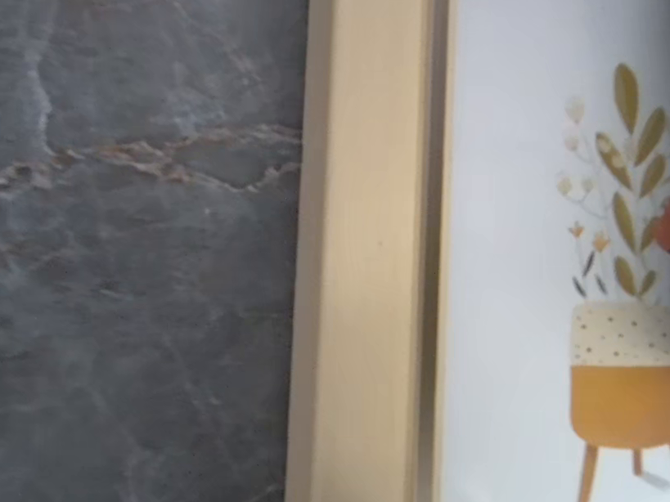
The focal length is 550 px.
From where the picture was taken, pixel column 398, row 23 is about 0.098 meters away.
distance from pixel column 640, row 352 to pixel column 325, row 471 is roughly 0.079 meters
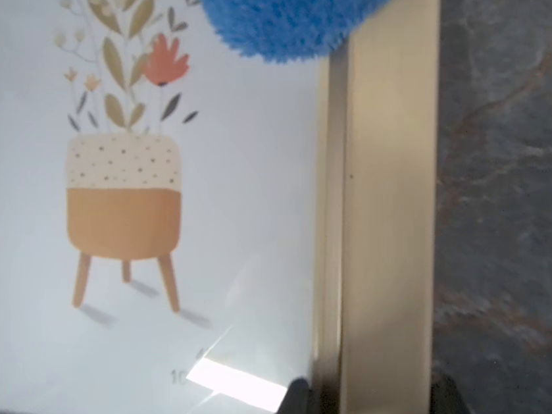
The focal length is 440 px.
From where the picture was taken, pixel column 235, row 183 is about 0.110 meters away.
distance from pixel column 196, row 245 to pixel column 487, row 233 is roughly 0.069 meters
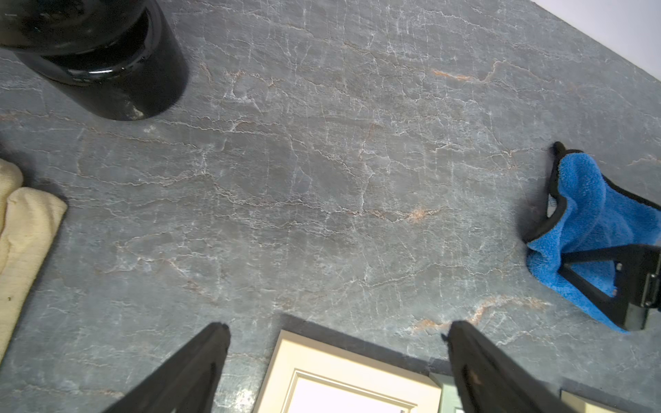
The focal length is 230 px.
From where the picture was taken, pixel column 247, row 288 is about 0.193 meters away.
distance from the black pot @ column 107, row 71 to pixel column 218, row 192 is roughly 0.099 meters
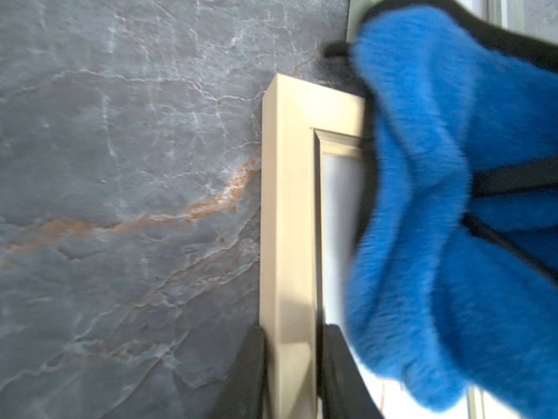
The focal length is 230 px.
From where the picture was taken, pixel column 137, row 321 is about 0.086 meters away.
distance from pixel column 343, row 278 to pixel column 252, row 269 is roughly 0.044 meters
